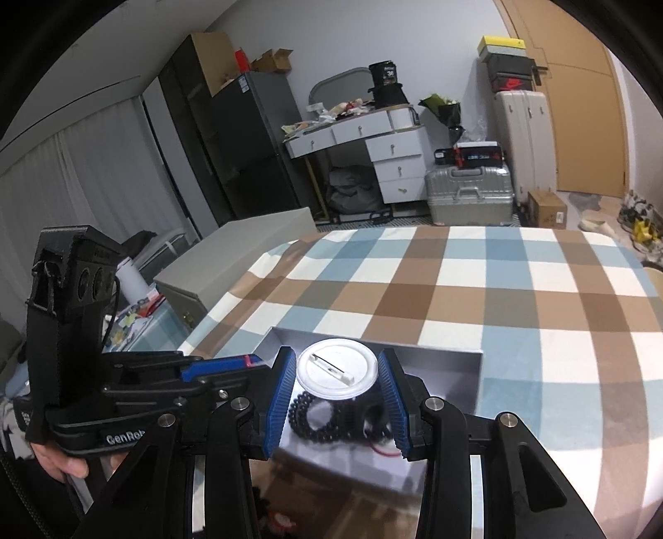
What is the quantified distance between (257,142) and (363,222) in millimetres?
1060

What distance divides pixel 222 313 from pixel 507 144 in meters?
1.594

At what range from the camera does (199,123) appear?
6.094 ft

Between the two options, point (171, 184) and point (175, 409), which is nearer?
point (175, 409)

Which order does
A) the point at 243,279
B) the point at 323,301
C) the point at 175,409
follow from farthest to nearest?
the point at 243,279
the point at 323,301
the point at 175,409

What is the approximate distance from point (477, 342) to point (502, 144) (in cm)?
162.5

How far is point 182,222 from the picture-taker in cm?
279.7

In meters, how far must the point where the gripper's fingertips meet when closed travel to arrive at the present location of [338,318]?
0.183

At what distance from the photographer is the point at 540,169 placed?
0.968m

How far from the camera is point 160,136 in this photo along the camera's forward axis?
209.9cm

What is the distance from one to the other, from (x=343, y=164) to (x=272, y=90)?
35.51 inches

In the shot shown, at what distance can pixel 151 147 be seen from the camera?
2170 millimetres

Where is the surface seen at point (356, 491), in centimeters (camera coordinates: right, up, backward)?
(1.3, -14.7, -14.2)

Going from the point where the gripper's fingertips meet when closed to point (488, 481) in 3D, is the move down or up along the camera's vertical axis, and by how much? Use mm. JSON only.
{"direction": "down", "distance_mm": 23}

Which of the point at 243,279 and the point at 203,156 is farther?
the point at 203,156

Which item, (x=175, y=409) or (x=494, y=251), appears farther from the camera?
(x=494, y=251)

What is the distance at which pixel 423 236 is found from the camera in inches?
16.39

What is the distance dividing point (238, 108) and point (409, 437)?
223.9 cm

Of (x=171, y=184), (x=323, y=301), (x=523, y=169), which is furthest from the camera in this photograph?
(x=171, y=184)

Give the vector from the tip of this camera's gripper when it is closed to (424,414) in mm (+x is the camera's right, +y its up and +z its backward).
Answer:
(27, -5, 56)

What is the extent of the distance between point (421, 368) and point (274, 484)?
15.3 cm

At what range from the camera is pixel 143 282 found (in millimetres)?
995

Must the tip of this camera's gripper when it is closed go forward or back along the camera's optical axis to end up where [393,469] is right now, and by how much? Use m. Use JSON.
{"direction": "forward", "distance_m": 0.019}

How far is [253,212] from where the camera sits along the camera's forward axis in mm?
2268

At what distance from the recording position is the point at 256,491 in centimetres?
15.4

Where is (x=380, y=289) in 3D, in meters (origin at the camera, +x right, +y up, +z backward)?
(0.055, -0.002, -0.335)

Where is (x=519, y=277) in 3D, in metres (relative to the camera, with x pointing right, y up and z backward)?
(0.227, 0.014, -0.262)
